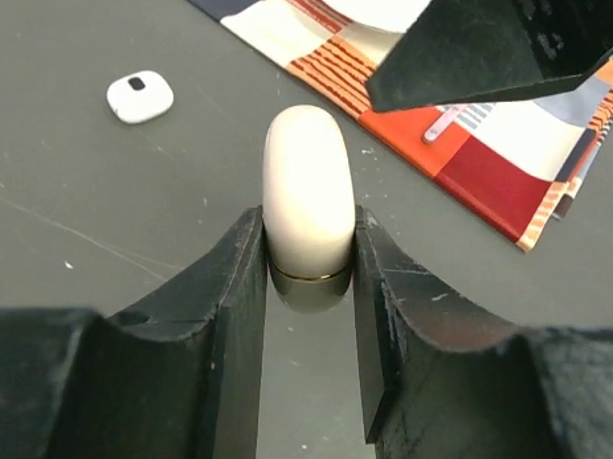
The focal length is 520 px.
Seen from the camera, of the small white case at [141, 97] and the pale peach-pink charging case at [307, 185] the further one is the small white case.
To grasp the pale peach-pink charging case at [307, 185], the gripper must open about 2.1 cm.
The small white case at [141, 97] measures 5.4 cm across.
Between the pale peach-pink charging case at [307, 185] and the small white case at [141, 97], the distance is 36.6 cm.
